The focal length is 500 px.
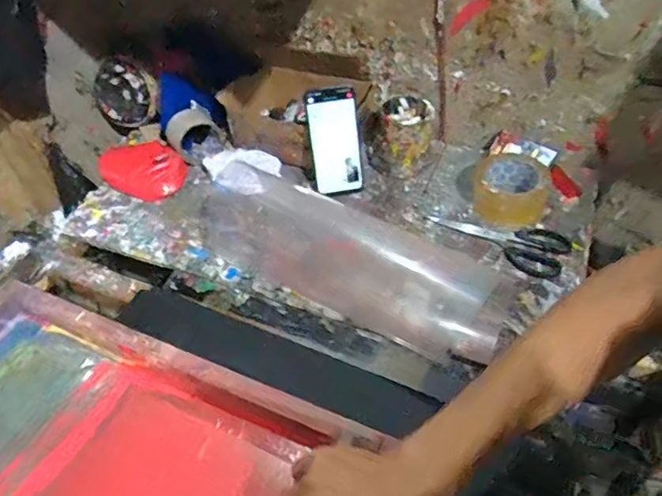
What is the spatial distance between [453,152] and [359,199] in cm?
20.5

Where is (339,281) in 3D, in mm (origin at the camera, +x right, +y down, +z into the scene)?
(11, 45, 677)

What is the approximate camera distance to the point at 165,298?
0.668m

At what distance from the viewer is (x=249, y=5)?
0.819 metres

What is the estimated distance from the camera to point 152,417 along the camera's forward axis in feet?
1.837

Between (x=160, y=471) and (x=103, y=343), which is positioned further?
(x=103, y=343)

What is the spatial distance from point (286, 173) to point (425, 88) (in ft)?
0.867

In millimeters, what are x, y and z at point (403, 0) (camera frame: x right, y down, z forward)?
(106, -362, 731)

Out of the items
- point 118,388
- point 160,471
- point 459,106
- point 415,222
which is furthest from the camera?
point 459,106

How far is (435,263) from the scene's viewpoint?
0.538 meters

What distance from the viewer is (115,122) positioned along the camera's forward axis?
0.940m

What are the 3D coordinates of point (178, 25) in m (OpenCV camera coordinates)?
(-0.268, -0.392, 0.882)

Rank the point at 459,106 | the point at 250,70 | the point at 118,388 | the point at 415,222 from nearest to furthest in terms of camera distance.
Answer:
the point at 118,388 → the point at 415,222 → the point at 459,106 → the point at 250,70

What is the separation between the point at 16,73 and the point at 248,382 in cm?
66.0

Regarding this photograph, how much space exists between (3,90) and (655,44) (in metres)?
0.954

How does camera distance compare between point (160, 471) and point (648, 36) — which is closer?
point (160, 471)

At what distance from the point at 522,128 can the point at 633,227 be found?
0.843 feet

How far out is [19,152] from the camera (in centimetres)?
86.4

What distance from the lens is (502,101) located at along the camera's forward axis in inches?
30.74

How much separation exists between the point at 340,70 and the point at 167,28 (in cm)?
32.4

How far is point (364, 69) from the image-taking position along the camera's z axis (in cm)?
82.3

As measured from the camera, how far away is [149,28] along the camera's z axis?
0.903 m
